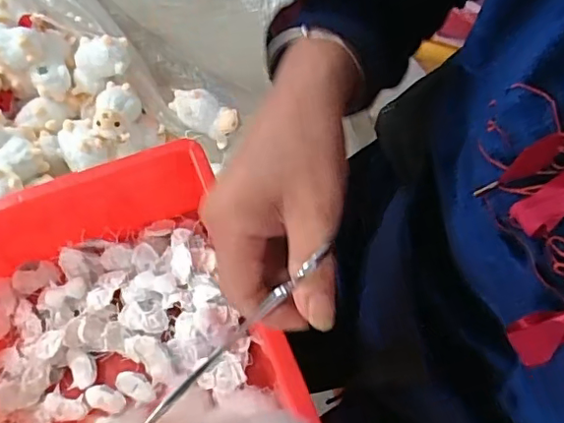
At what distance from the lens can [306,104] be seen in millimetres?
291

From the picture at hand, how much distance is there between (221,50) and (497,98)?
65.2cm

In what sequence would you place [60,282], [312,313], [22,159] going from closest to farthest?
[312,313], [60,282], [22,159]

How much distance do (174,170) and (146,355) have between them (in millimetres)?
146

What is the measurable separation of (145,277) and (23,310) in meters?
0.102

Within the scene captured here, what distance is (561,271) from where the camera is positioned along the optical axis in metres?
0.281

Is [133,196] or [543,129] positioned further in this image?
[133,196]

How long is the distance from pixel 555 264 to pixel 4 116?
0.862 meters

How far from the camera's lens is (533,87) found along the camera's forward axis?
0.957 feet

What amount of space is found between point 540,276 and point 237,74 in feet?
2.378

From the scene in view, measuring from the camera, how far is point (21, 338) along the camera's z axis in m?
0.450

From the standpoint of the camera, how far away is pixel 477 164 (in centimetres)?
33.7

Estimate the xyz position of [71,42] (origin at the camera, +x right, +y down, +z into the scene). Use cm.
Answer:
(-35.8, -28.7, 95.2)

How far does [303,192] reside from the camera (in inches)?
10.88

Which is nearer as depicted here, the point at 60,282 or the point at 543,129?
the point at 543,129

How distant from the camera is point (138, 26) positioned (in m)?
0.943

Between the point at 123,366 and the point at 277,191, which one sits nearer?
the point at 277,191

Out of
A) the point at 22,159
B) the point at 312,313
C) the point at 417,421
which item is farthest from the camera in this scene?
the point at 22,159

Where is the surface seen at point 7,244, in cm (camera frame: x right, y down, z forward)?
(-21.6, 2.6, 44.2)

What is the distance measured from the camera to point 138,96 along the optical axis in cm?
93.5

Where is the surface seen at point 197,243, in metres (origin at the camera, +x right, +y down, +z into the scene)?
(-0.069, 0.026, 0.459)

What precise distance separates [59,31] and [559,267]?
0.897 meters

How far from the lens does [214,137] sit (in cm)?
96.4
